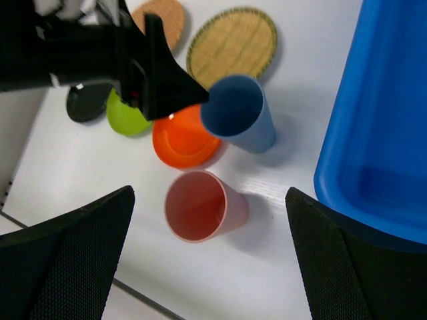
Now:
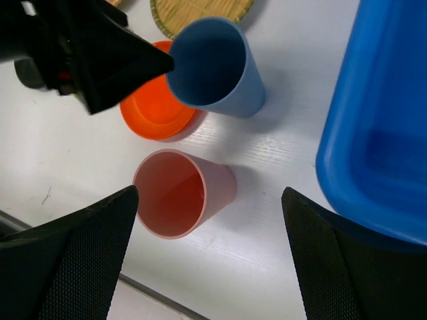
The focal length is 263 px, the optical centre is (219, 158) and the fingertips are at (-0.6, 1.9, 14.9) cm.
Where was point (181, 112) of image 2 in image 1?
[205, 146]
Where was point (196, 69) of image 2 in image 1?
[222, 110]
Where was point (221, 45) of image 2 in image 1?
[243, 94]
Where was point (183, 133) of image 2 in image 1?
[206, 163]
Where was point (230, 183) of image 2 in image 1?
[244, 207]
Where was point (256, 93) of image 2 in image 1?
[268, 132]
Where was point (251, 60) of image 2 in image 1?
[266, 106]
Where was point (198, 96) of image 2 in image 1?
[223, 131]
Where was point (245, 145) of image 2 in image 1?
[257, 177]
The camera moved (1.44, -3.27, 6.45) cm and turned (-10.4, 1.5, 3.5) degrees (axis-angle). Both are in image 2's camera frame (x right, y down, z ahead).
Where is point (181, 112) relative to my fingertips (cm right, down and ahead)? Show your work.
Same point in image 1: (205, 146)
Lens distortion: small
Without the rotation = (205, 146) rotated by (10.4, -1.5, -3.5) degrees = (195, 98)
Shift in x = 195 - 181 = 14 px
Pixels from centre = 195 - 219 = -24 px
Depth = (focal length × move right - pixels from centre × move ahead) / shift = (263 × 1.44 - (-24) × 6.45) / 14 = (378.72 - (-154.8)) / 14 = 533.52 / 14 = 38.1 cm
Right of the camera = (x - centre x) × depth / focal length = (181 - 219) × 38.1 / 263 = -5.5 cm
Down from the camera = (y - centre y) × depth / focal length = (112 - 158) × 38.1 / 263 = -6.7 cm
Offset = (right, down, depth) - fingertips = (-5.5, -6.7, 38.1) - (-0.6, 1.9, 14.9) = (-4.9, -8.6, 23.2) cm
Is that point where the fingertips would close? no
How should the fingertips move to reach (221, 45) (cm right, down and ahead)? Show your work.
Same point in image 1: (243, 94)
Lens distortion: small
Without the rotation = (243, 94) rotated by (10.4, -1.5, -3.5) degrees = (232, 39)
Shift in x = 232 - 221 = 11 px
Pixels from centre = 232 - 219 = 13 px
Depth = (focal length × move right - pixels from centre × move ahead) / shift = (263 × 1.44 - 13 × 6.45) / 11 = (378.72 - 83.85) / 11 = 294.87 / 11 = 26.8 cm
Right of the camera = (x - centre x) × depth / focal length = (221 - 219) × 26.8 / 263 = 0.2 cm
Down from the camera = (y - centre y) × depth / focal length = (45 - 158) × 26.8 / 263 = -11.5 cm
Offset = (right, down, depth) - fingertips = (0.2, -11.5, 26.8) - (-0.6, 1.9, 14.9) = (0.8, -13.4, 11.9) cm
Is that point where the fingertips would close? no
